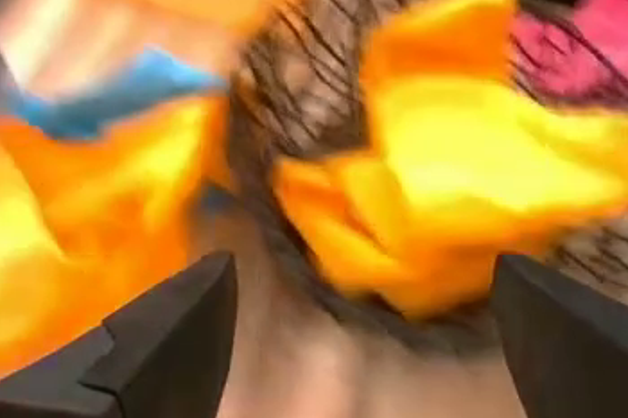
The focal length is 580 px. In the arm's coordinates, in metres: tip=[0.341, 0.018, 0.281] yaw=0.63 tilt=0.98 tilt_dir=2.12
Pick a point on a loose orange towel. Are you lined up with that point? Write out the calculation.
Loose orange towel: pixel (83, 228)
Where the gripper would land if it went straight down: below the picture
Error right in the picture ≈ -0.139 m
Error up in the picture ≈ 0.150 m
Picture right, in the arm's axes = (cos(yaw), sin(yaw)) = (cos(0.63), sin(0.63)) = (0.808, 0.589)
Picture up, in the arm's axes = (-sin(yaw), cos(yaw)) = (-0.589, 0.808)
Move = error right × picture right + error up × picture up = -0.139 × (0.808, 0.589) + 0.150 × (-0.589, 0.808) = (-0.201, 0.039) m
Goal = tip + move = (0.341, 0.018) + (-0.201, 0.039) = (0.140, 0.057) m
Length of the move = √((-0.201)² + 0.039²) = 0.205 m
Lined up (within 0.02 m)? 0.205 ≥ 0.02, so no
